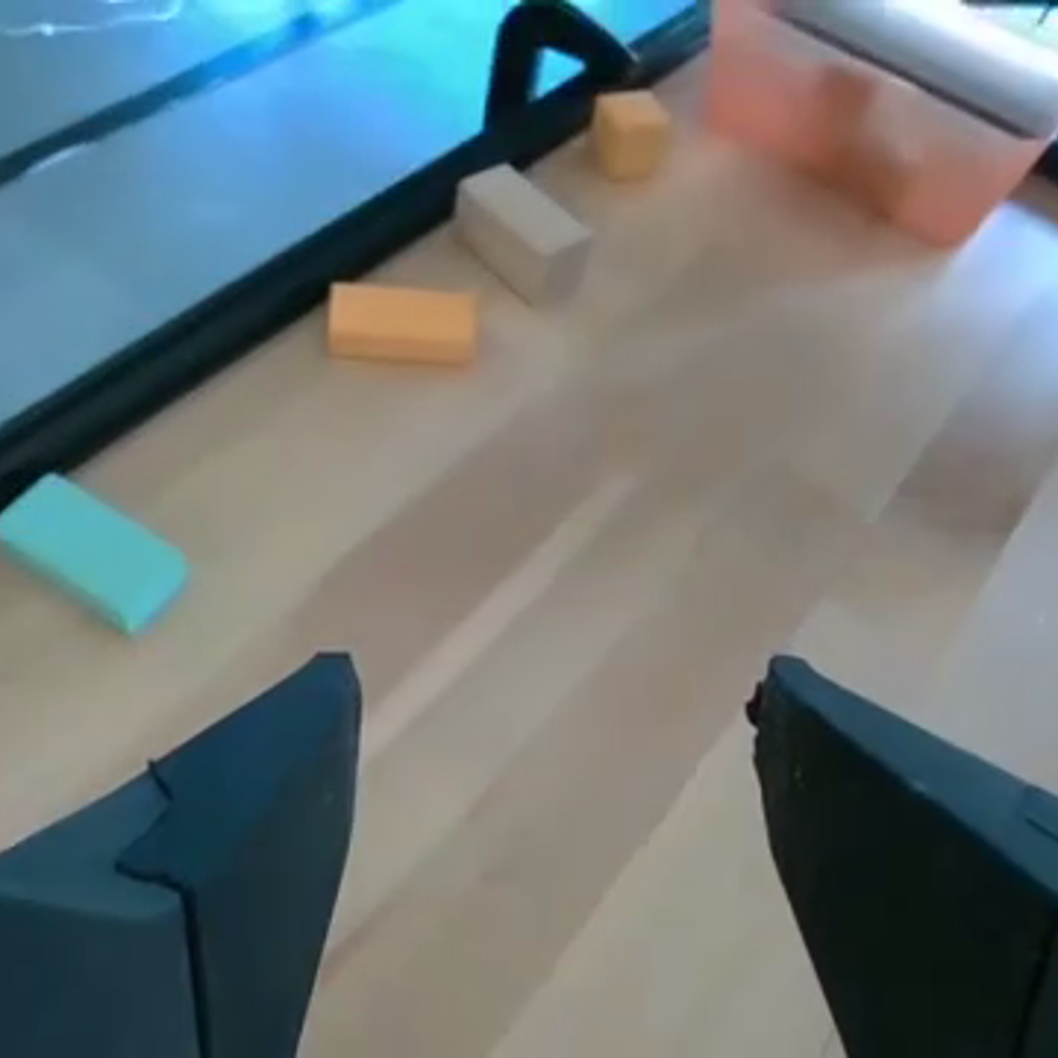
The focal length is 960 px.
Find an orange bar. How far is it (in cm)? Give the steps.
Pixel: (401, 324)
Opposite edges: (328, 318), (481, 332)
Apparent size = sqrt((481 - 328)**2 + (332 - 318)**2) = 154 px
Real size ~ 6.4 cm
Distance = focal length * real size / apparent size = 960 * 6.4 / 154 = 39.9 cm
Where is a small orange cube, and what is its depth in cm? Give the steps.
Pixel: (630, 130)
Opposite edges: (631, 92), (631, 180)
Apparent size = 180 - 92 = 88 px
Real size ~ 4.3 cm
Distance = focal length * real size / apparent size = 960 * 4.3 / 88 = 46.9 cm
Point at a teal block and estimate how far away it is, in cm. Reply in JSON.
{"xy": [95, 553], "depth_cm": 32.0}
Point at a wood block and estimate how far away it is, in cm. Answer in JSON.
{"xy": [524, 230], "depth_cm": 42.5}
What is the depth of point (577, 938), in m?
0.28
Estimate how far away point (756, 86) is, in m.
0.52
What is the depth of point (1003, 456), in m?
0.42
